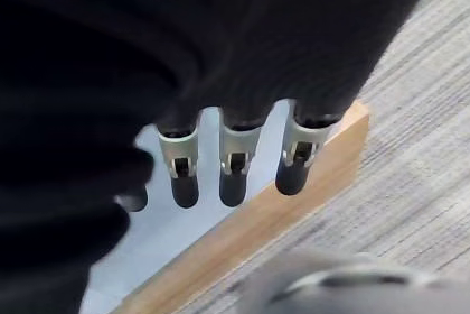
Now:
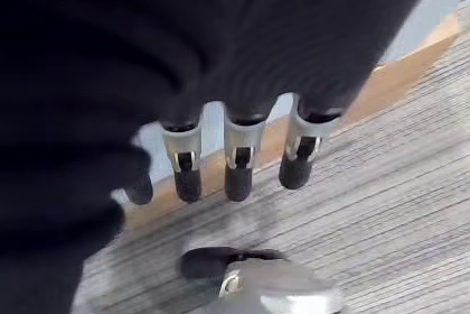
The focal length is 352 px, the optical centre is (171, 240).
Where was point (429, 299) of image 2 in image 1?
out of view
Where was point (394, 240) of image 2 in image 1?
hidden
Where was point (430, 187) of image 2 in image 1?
[418, 249]
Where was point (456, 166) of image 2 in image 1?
[437, 223]
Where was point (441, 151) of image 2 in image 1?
[416, 213]
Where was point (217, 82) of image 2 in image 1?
on the gripper
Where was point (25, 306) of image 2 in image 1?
on the gripper
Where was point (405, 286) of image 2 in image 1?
out of view
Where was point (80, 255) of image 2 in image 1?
on the gripper
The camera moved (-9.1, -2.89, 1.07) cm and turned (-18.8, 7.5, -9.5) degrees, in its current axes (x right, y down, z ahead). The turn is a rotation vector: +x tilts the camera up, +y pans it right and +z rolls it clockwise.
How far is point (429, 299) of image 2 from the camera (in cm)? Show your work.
In image 1: out of view, so can't triangulate
Depth by eye ≈ 52.8 cm
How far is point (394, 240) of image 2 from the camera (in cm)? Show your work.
In image 1: hidden, so can't triangulate
Depth by eye ≈ 53.7 cm
